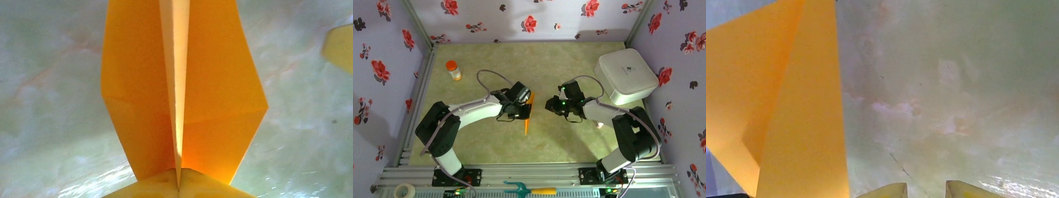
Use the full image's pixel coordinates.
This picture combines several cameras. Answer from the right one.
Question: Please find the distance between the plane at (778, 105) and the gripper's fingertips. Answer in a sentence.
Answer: I estimate 7.2 centimetres.

